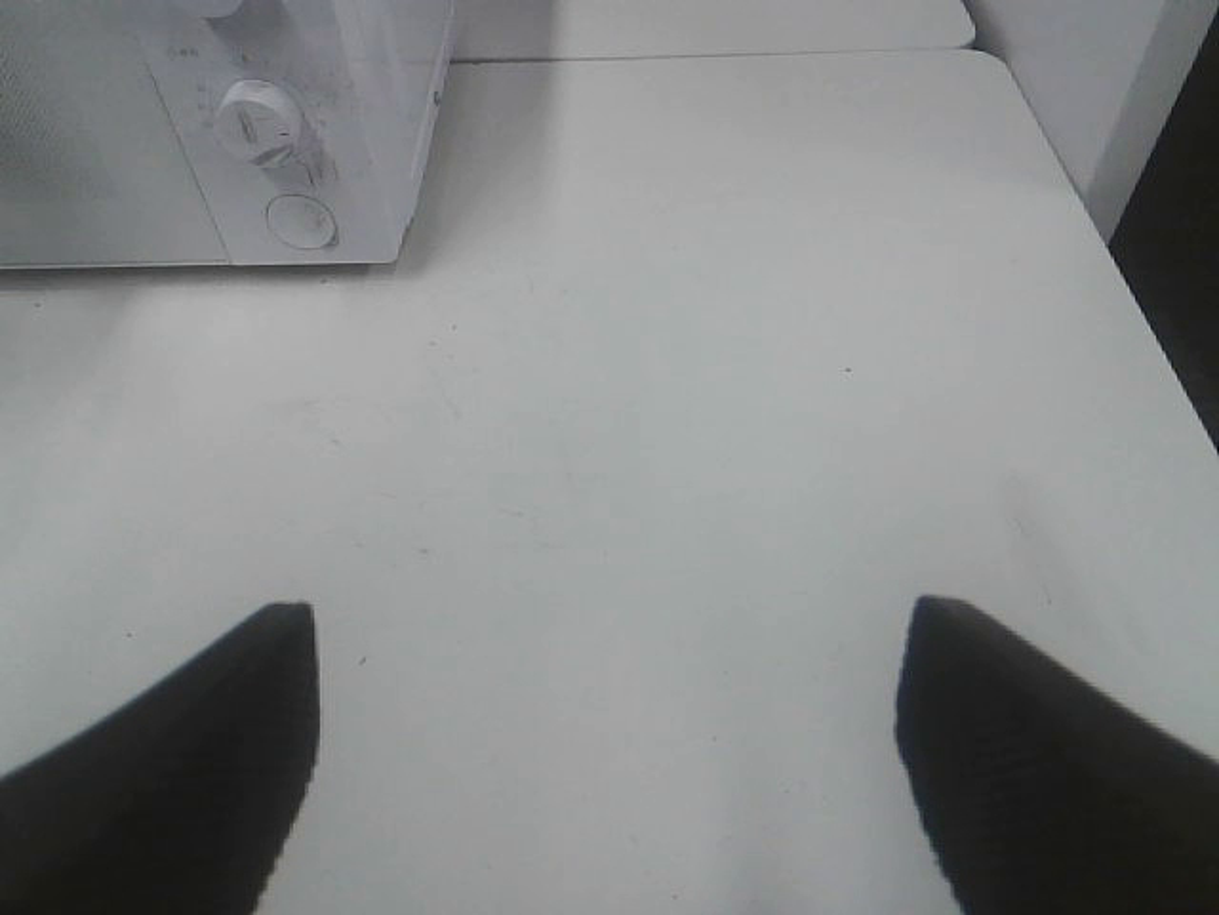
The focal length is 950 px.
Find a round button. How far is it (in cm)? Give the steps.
Location: (301, 223)
Edge pixels: (267, 222), (334, 222)
Apparent size = 334 - 267 = 67 px
Real size ≈ 3.5 cm
Distance from the camera = focal length × real size / apparent size = 950 × 3.5 / 67 = 49.6 cm
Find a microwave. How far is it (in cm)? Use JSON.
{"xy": [179, 132], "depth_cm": 46.3}
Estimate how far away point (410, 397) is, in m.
0.480
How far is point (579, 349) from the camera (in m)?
0.498
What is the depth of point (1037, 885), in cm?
8.9
